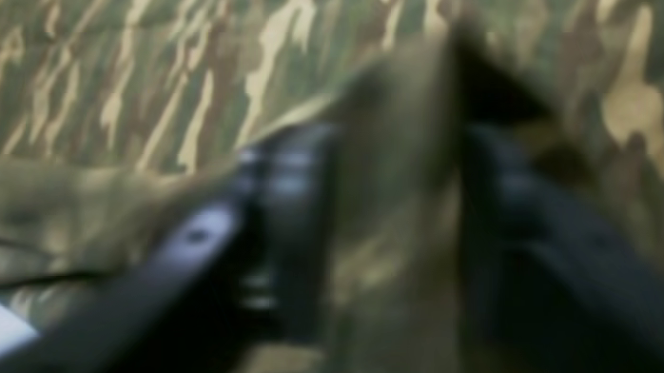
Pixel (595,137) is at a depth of 173 mm.
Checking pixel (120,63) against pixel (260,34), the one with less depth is pixel (260,34).
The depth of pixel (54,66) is 420 mm.
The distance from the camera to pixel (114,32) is 389 mm.
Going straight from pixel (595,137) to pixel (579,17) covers 51 mm.
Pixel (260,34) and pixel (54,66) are 208 mm apart.
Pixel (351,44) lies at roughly 255 mm from the camera.
